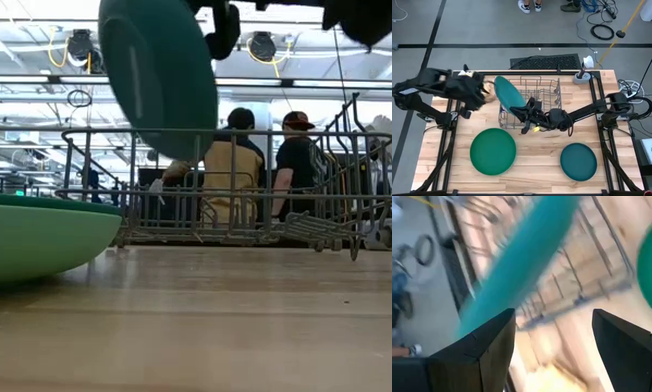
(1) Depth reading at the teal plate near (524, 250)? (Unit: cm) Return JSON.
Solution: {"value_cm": 15.0}
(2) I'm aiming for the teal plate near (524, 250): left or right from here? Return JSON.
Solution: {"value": "left"}
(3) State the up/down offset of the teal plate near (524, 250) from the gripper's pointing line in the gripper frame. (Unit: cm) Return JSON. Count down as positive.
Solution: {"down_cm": -2.7}
